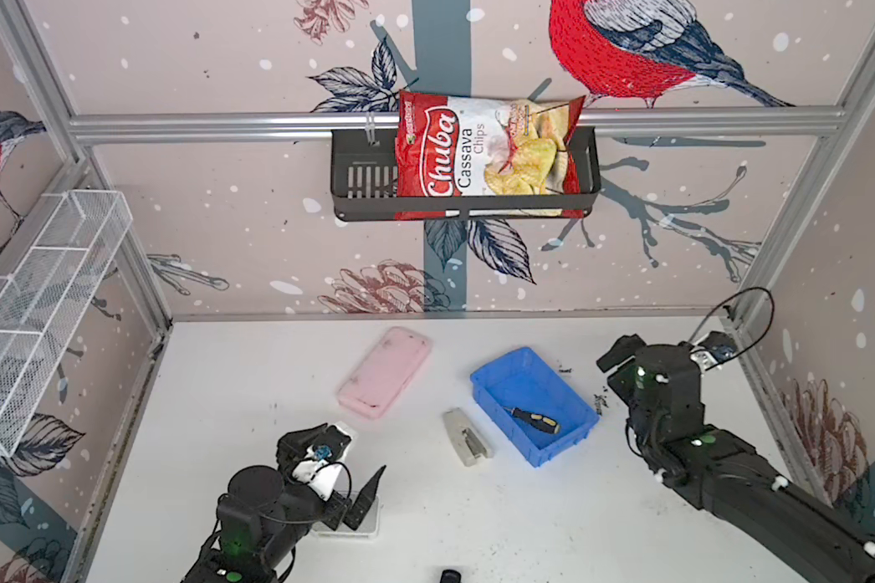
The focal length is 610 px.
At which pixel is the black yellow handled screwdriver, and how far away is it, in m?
(546, 423), 1.036 m
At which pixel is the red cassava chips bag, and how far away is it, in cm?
(450, 145), 89.1 cm
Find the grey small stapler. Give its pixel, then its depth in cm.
(469, 447), 100.2 cm
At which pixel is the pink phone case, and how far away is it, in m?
(381, 370), 1.131 m
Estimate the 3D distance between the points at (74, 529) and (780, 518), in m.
0.991
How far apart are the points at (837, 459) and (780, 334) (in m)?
0.260
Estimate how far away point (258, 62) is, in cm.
89.8
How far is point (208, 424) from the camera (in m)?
1.077
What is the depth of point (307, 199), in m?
1.084
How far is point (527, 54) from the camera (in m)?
0.901
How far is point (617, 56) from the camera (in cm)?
89.9
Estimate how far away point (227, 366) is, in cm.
116.9
